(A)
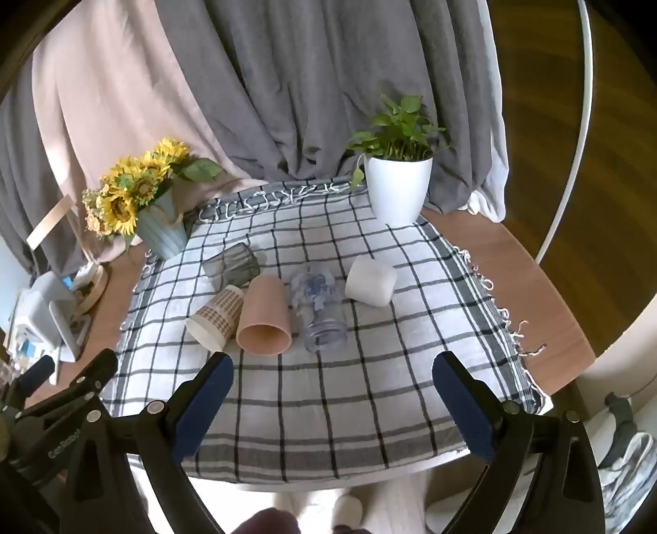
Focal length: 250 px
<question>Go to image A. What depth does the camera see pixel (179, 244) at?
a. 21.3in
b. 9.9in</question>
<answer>a. 21.3in</answer>
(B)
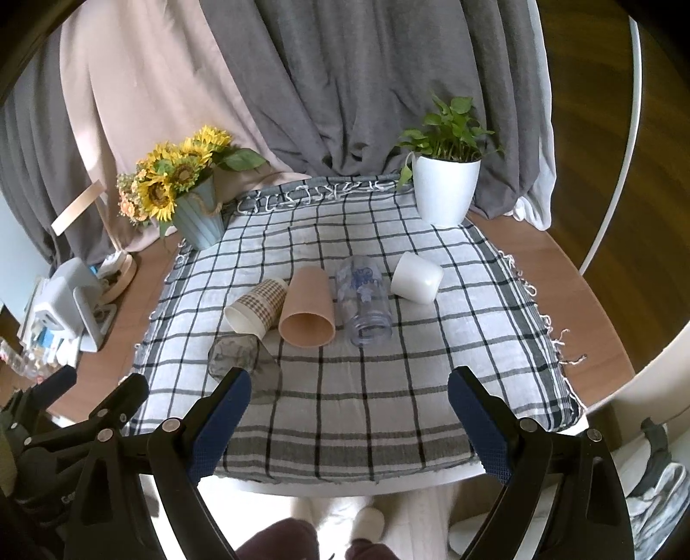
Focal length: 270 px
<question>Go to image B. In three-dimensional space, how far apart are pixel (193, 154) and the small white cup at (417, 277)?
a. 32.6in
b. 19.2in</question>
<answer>b. 19.2in</answer>
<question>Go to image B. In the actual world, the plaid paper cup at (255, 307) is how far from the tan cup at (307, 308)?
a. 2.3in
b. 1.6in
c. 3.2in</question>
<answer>c. 3.2in</answer>
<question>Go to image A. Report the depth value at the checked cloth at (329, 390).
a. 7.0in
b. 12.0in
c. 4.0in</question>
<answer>b. 12.0in</answer>
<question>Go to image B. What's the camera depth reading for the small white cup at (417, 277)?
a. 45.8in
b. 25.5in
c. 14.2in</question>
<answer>c. 14.2in</answer>
